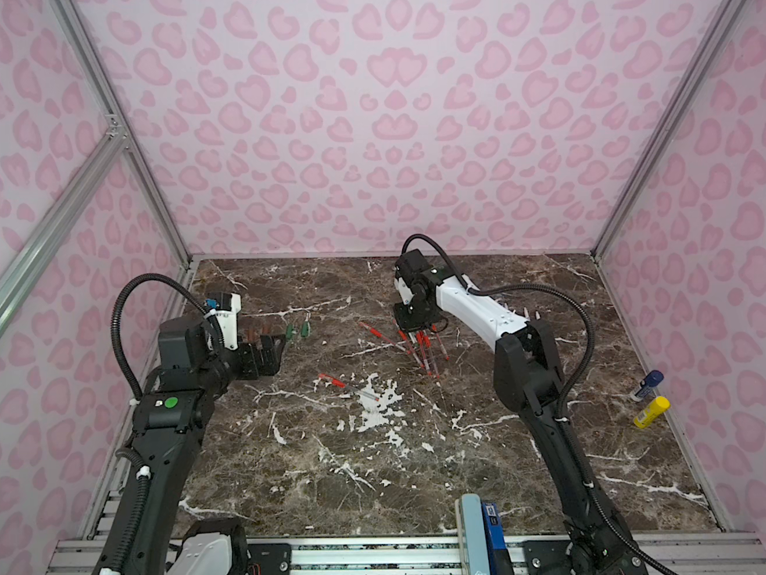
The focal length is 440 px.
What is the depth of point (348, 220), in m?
1.19
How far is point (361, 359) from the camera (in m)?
1.02
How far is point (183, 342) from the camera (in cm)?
56.7
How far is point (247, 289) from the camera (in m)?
1.17
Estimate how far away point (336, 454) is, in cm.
87.7
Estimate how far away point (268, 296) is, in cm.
114.9
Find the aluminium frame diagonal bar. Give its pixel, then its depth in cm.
(100, 164), 85.4 cm
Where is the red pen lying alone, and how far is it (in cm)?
(323, 375), 99.0 cm
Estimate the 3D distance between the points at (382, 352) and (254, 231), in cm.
50.5
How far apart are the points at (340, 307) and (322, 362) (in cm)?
16.6
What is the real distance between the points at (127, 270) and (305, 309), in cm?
42.4
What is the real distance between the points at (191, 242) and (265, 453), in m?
0.67
